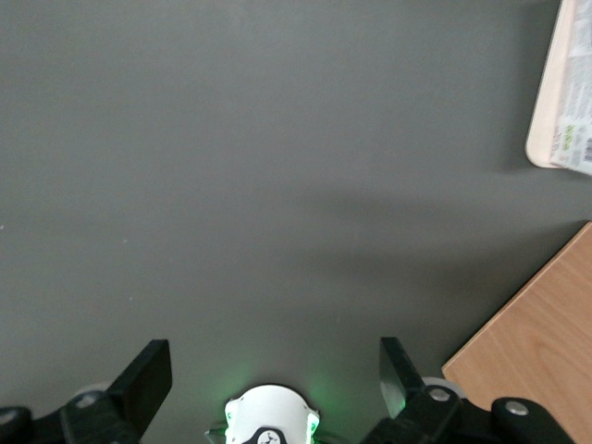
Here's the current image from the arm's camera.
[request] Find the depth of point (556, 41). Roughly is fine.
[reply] 47 centimetres
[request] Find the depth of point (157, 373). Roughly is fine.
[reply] 13 centimetres
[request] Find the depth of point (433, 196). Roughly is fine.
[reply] 55 centimetres
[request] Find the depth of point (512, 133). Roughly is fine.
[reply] 51 centimetres
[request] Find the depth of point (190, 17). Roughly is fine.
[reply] 48 centimetres
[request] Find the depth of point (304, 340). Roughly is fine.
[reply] 66 centimetres
